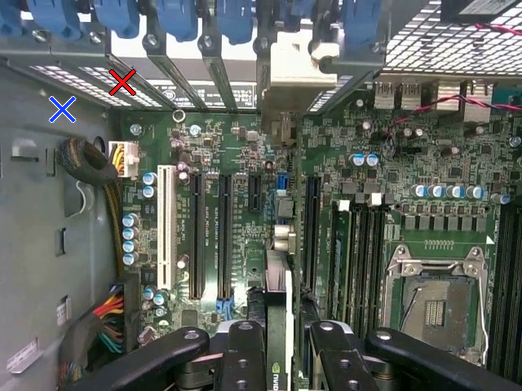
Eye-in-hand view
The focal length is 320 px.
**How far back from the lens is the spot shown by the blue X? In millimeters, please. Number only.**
168

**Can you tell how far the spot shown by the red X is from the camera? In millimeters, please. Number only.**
154

